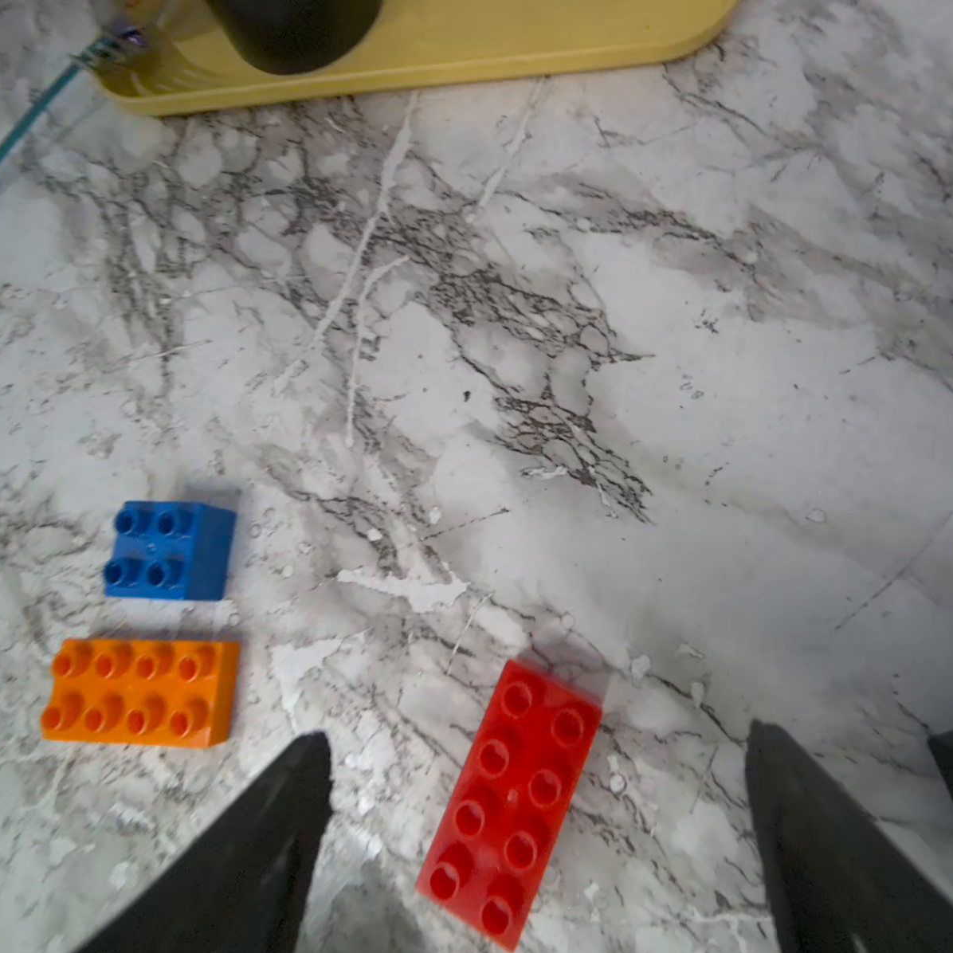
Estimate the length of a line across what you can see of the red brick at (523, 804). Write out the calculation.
True size ≈ 3.2 cm
Edges: (458, 780), (564, 820)
Size in pixels = √((564 − 458)² + (820 − 780)²) = 113 px
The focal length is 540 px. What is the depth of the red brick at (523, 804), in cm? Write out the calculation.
Depth = focal length × true size / size in pixels = 540 × 3.2 / 113 = 15.3 cm
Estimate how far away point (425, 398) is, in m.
0.21
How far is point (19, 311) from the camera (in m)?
0.25
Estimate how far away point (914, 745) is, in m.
0.16
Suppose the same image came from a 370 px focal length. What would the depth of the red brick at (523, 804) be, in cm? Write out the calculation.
Depth = focal length × true size / size in pixels = 370 × 3.2 / 113 = 10.5 cm
